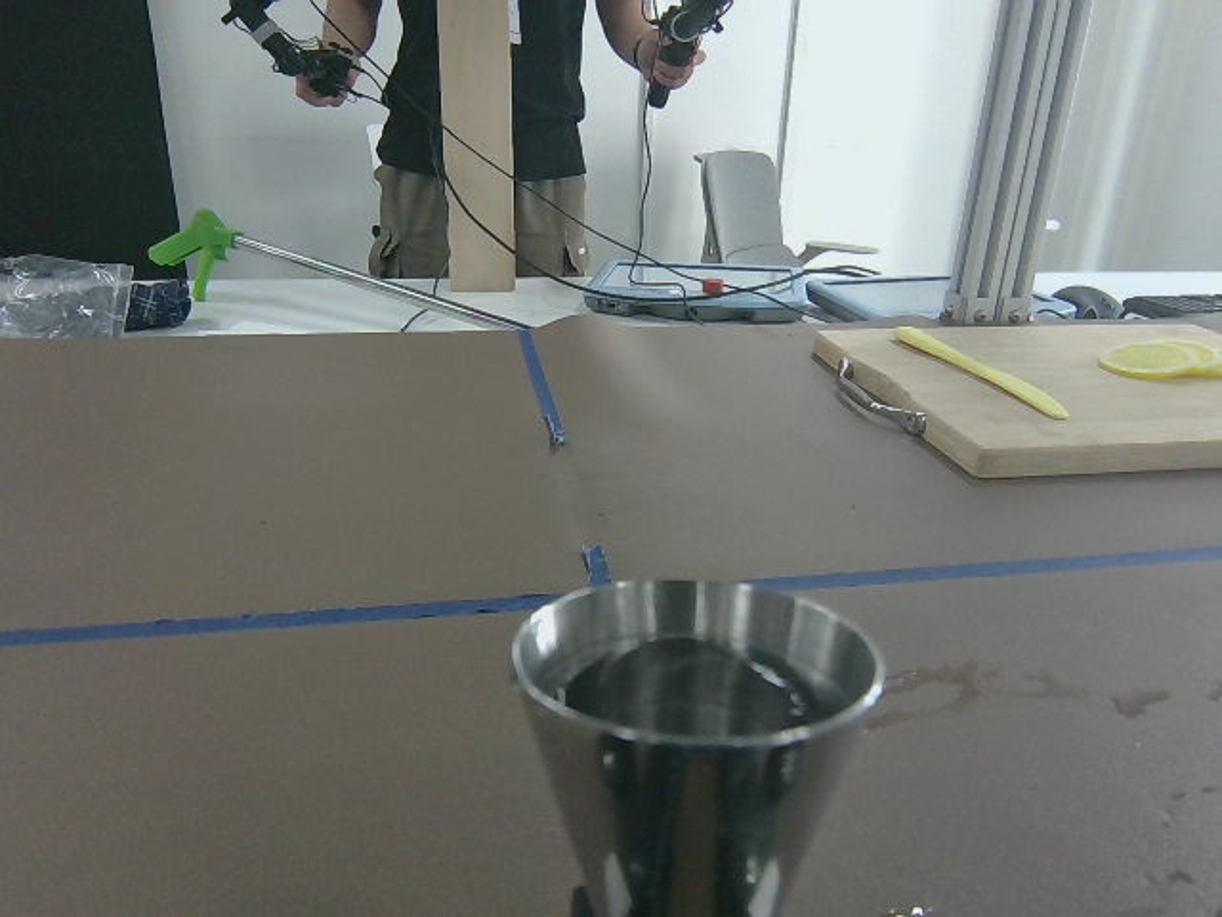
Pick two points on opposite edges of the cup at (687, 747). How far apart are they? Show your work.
Physical span: about 5.4 cm
Edges: (541, 747), (848, 747)
Apparent span = 848 - 541 = 307 px
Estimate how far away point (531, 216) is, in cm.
163.1
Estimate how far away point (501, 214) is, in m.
1.246
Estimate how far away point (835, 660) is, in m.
0.179
